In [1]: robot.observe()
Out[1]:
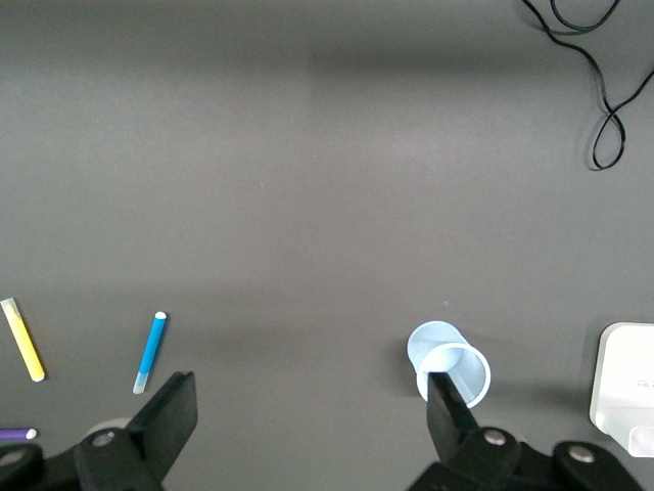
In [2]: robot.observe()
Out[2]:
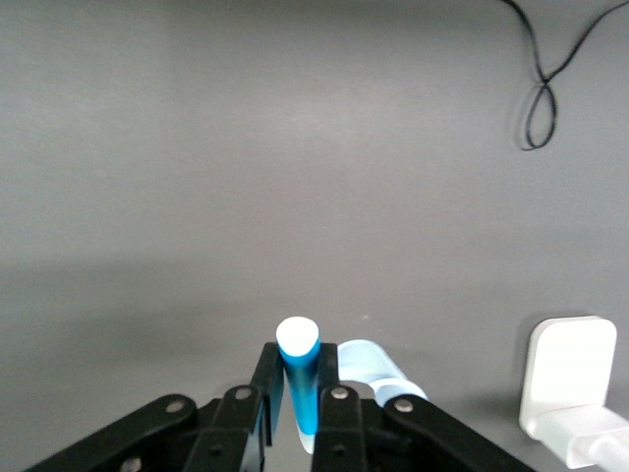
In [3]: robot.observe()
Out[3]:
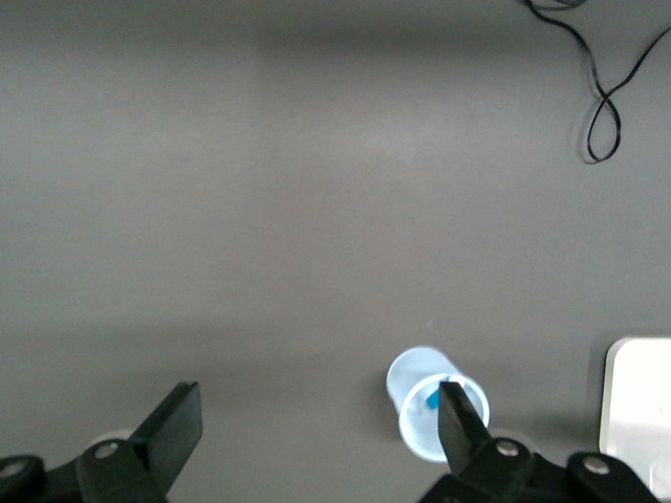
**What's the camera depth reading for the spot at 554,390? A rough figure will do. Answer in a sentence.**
I'd estimate 0.51 m.

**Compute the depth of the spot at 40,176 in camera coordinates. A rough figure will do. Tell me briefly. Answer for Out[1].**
Roughly 0.55 m from the viewpoint.

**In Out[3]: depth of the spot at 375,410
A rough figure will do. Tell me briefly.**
0.50 m or so.

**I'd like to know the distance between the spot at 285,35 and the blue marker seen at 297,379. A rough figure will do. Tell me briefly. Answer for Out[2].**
0.33 m or so.

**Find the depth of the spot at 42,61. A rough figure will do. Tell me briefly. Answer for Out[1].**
Roughly 0.53 m.

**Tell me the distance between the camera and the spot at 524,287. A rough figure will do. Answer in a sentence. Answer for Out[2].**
I'd estimate 0.48 m.

